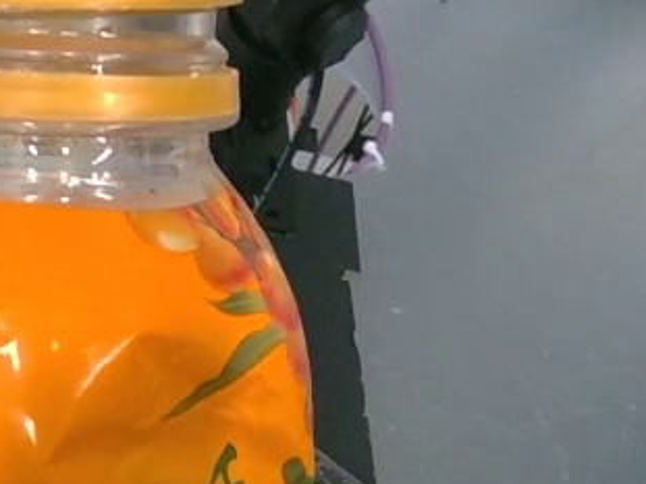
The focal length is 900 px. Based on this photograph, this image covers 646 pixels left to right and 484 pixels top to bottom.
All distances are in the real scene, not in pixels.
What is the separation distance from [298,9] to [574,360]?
0.956 feet

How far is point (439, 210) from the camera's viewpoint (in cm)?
62.5

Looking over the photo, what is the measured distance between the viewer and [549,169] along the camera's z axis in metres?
0.700

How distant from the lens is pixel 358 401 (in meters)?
0.516

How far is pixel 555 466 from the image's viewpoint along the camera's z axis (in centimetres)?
56.3

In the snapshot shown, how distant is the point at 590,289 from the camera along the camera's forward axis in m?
0.656

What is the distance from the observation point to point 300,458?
103 millimetres

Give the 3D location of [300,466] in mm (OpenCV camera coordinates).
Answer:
(-3, 26, 103)

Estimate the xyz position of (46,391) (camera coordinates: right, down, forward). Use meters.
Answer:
(-0.024, 0.013, 0.077)

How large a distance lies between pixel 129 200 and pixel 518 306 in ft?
1.803

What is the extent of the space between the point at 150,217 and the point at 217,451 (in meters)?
0.025

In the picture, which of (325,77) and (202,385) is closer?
(202,385)

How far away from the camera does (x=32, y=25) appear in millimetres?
80

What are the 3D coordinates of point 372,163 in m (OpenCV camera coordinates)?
(0.029, -0.050, 0.618)

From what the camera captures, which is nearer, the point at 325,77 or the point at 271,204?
the point at 271,204

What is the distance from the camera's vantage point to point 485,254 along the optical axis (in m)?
0.624

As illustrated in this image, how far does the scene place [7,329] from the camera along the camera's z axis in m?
0.077

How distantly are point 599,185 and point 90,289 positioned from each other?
672 mm

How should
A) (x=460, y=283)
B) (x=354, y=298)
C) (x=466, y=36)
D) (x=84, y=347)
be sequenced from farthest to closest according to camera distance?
1. (x=466, y=36)
2. (x=460, y=283)
3. (x=354, y=298)
4. (x=84, y=347)

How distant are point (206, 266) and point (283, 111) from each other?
0.488 m

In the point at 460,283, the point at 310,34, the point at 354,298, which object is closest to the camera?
the point at 310,34

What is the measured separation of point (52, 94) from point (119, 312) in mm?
21

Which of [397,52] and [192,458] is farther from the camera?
[397,52]
